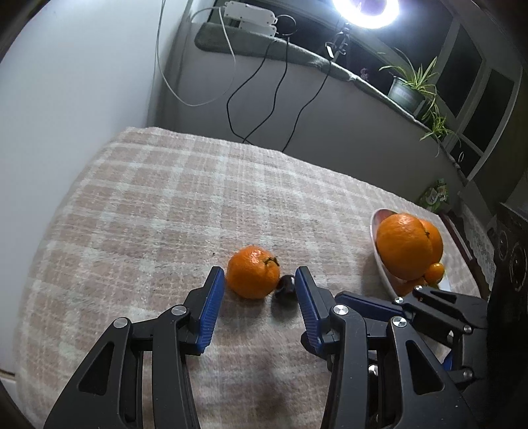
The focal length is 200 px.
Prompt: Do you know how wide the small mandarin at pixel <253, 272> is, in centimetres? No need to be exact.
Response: 4cm

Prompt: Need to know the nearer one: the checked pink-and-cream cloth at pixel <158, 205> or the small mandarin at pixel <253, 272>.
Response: the small mandarin

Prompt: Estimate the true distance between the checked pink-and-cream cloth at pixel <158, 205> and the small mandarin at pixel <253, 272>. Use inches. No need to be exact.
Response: 4in

